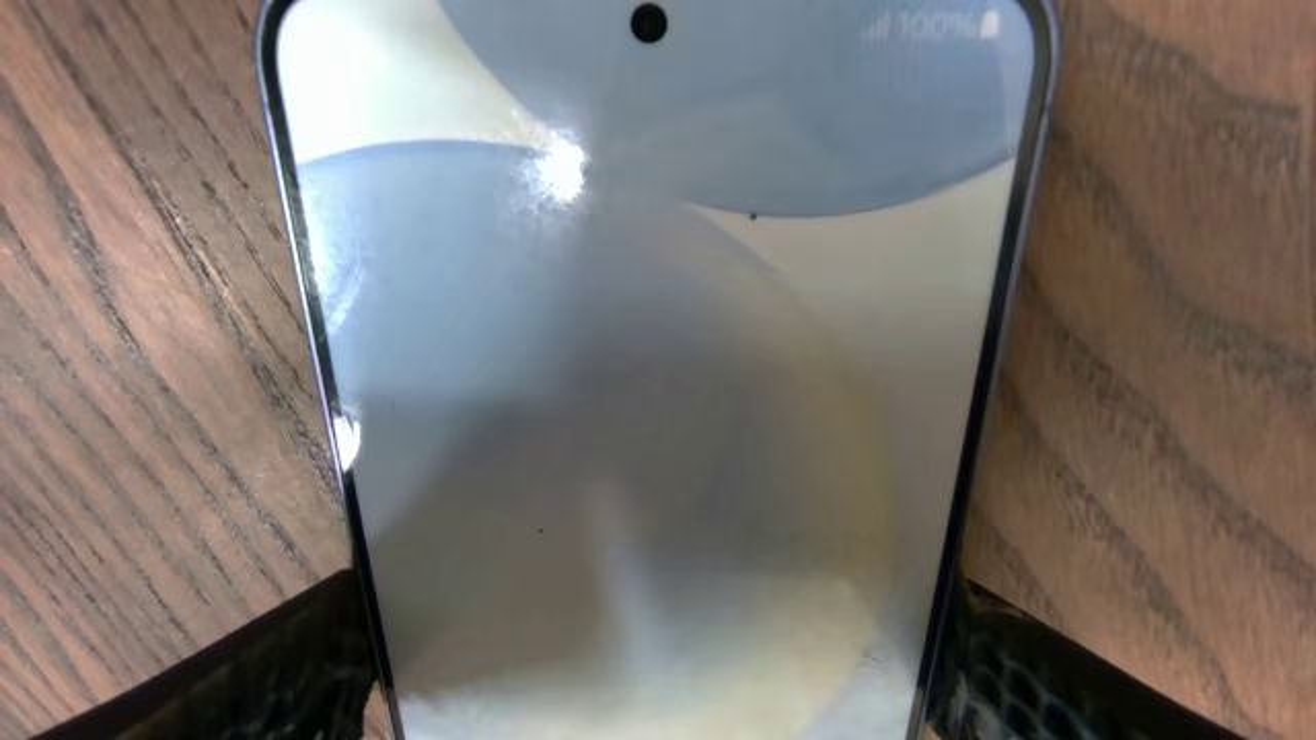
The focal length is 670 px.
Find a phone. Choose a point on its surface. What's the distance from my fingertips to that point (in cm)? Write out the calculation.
Where the fingertips would meet: at (653, 607), depth ≈ 9.5 cm
Phone: at (661, 208), depth ≈ 6.7 cm
Forward = object depth − fingertip depth = 6.7 − 9.5 = -2.8 cm
Right of the fingertips ≈ 0.1 cm
Down from the fingertips ≈ -5.0 cm
Total distance = √(forward² + right² + down²) = √((-2.8)² + 0.1² + (-5.0)²) = 5.7 cm
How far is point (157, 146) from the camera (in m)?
0.08
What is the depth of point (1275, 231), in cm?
8.0
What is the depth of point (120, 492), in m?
0.09
